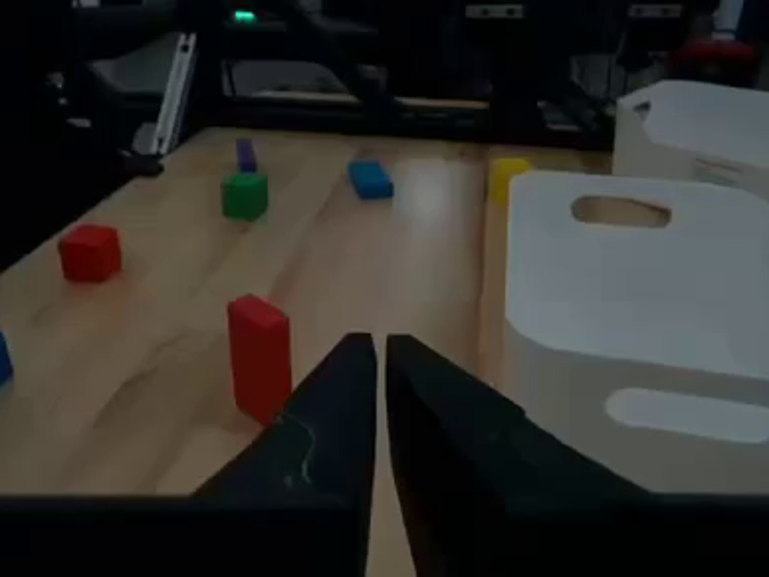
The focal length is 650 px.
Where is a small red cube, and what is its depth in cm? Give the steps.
Pixel: (88, 244)
Opposite edges: (60, 253), (119, 253)
Size in pixels = 119 − 60 = 59 px
Physical size ≈ 3.9 cm
Depth = focal length × physical size / size in pixels = 650 × 3.9 / 59 = 43.0 cm
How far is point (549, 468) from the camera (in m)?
0.063
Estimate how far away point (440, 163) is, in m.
0.655
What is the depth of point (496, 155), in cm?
68.0
